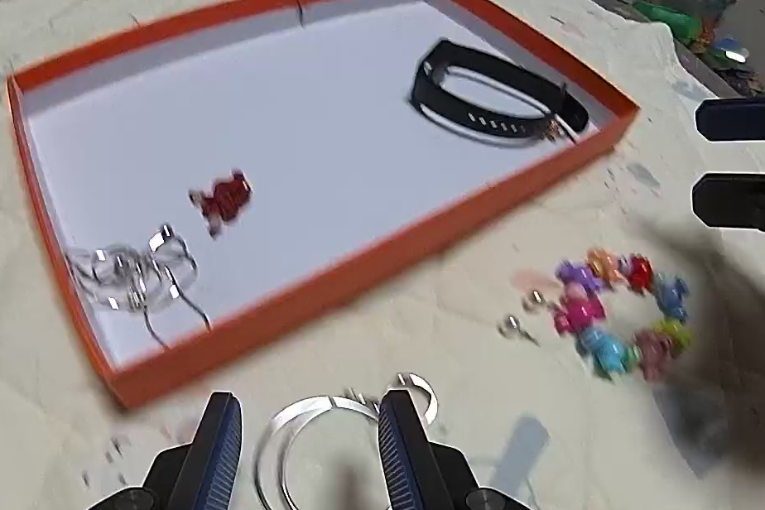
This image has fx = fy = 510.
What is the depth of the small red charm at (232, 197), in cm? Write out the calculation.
True span ≈ 2.4 cm
Edge pixels: (201, 214), (251, 187)
Span in the image = √((251 − 201)² + (214 − 187)²) = 57 px
Depth = focal length × true span / span in the image = 510 × 2.4 / 57 = 21.5 cm
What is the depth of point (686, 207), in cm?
23.9
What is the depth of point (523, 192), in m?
0.21
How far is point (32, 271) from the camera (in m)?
0.19
